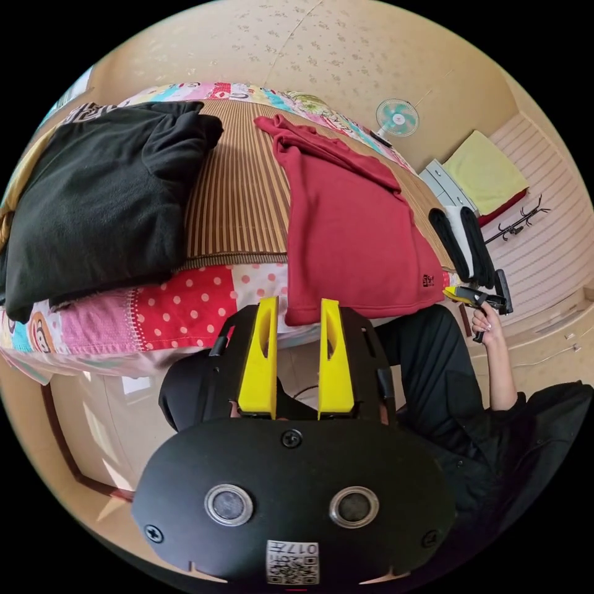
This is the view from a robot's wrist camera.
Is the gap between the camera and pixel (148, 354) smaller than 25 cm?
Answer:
Yes
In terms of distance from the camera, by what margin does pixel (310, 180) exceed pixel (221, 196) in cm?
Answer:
8.8
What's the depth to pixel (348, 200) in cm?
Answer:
32.2
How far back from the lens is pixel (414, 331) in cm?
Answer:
45.6
